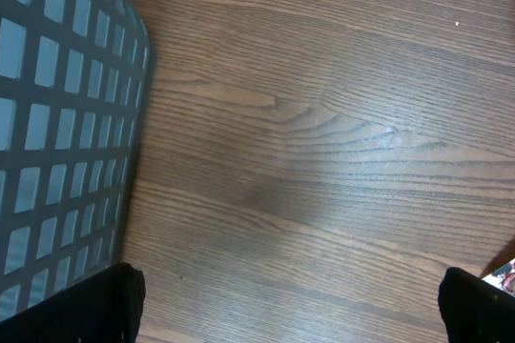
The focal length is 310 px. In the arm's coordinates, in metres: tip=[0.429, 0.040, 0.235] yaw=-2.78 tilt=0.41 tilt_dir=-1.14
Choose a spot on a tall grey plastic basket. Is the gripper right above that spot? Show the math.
Tall grey plastic basket: pixel (69, 51)
Spot straight below the gripper: (292, 192)
Offset right in the image: about -0.139 m
Offset up in the image: about 0.103 m
Image right, in the arm's axes = (cos(yaw), sin(yaw)) = (cos(-2.78), sin(-2.78)) = (-0.935, -0.354)
Image up, in the arm's axes = (-sin(yaw), cos(yaw)) = (0.354, -0.935)
Move = offset right * image right + offset up * image up = -0.139 * (-0.935, -0.354) + 0.103 * (0.354, -0.935) = (0.166, -0.047) m
Goal = tip + move = (0.429, 0.040) + (0.166, -0.047) = (0.595, -0.007) m
Length of the move = sqrt(0.166^2 + (-0.047)^2) = 0.173 m
Lined up (within 0.02 m)? 0.173 >= 0.02, so no
